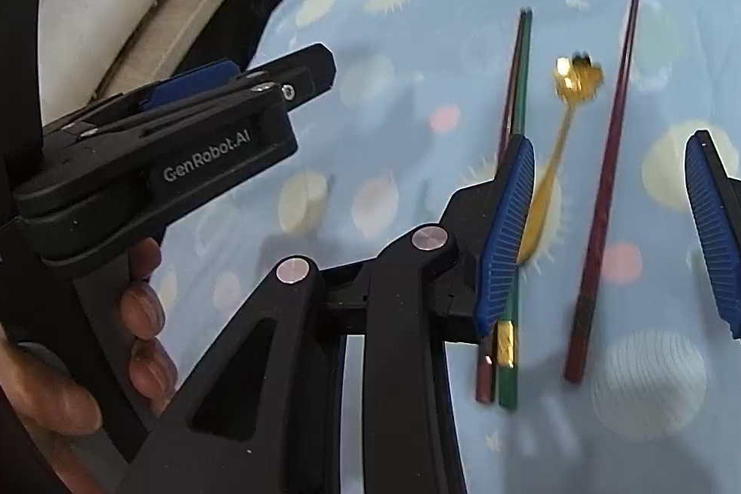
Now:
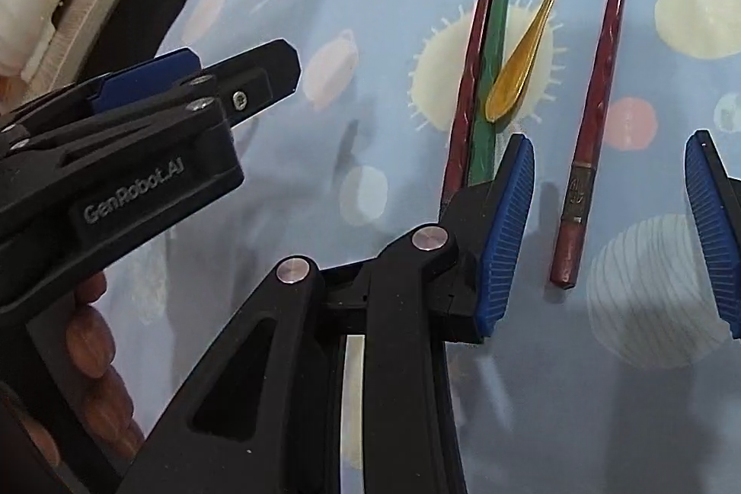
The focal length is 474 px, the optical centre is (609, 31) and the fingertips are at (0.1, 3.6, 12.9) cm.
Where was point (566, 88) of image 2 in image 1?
[573, 235]
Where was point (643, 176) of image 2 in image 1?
[635, 301]
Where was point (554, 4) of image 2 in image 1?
[561, 161]
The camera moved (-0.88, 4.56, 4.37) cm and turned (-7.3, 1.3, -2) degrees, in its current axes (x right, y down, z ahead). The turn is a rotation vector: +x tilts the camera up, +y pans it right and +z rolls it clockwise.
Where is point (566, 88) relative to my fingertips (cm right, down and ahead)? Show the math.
Same point in image 1: (573, 235)
Lens distortion: too large to triangulate
Estimated depth ≈ 17.0 cm
Right of the camera = (x − centre x) × depth / focal length = (566 − 609) × 17.0 / 474 = -1.5 cm
Down from the camera = (y − centre y) × depth / focal length = (88 − 31) × 17.0 / 474 = 2.0 cm
From the fingertips = (right, down, depth) − fingertips = (-1.5, 2.0, 17.0) − (0.1, 3.6, 12.9) = (-1.6, -1.6, 4.1) cm
Between the fingers? no
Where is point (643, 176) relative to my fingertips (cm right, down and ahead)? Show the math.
Same point in image 1: (635, 301)
Lens distortion: too large to triangulate
Estimated depth ≈ 14.5 cm
Right of the camera ≈ 1.1 cm
Down from the camera ≈ 4.6 cm
From the fingertips = (right, down, depth) − fingertips = (1.1, 4.6, 14.5) − (0.1, 3.6, 12.9) = (1.0, 1.0, 1.6) cm
Between the fingers? maybe
